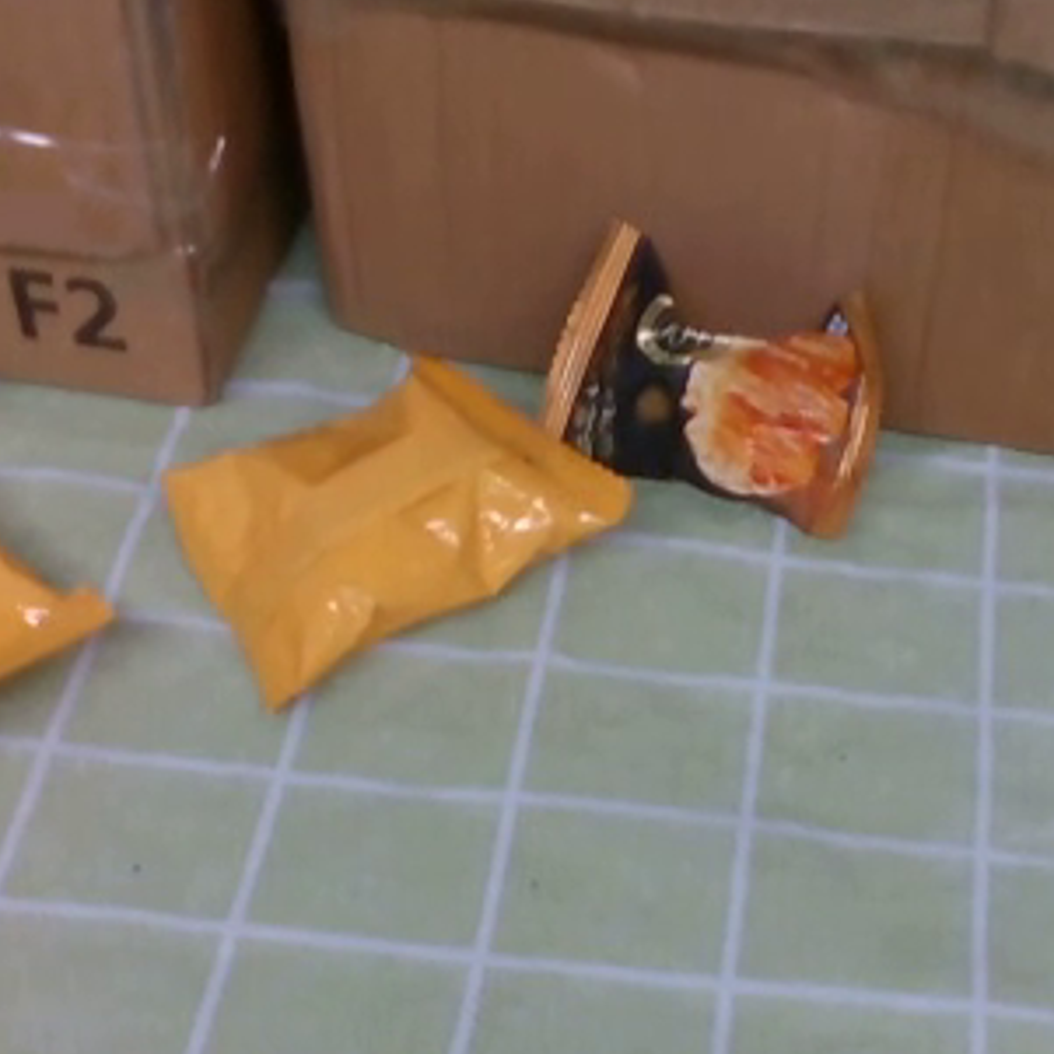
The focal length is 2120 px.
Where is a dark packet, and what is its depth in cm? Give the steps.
Position in the image: (768, 421)
Edges: (565, 327), (877, 430)
Apparent span = sqrt((877 - 565)^2 + (430 - 327)^2) = 329 px
Physical span: about 7.4 cm
Distance = focal length * physical span / apparent span = 2120 * 7.4 / 329 = 47.7 cm
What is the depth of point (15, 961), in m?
0.401
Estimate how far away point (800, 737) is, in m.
0.448
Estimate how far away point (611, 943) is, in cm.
41.0
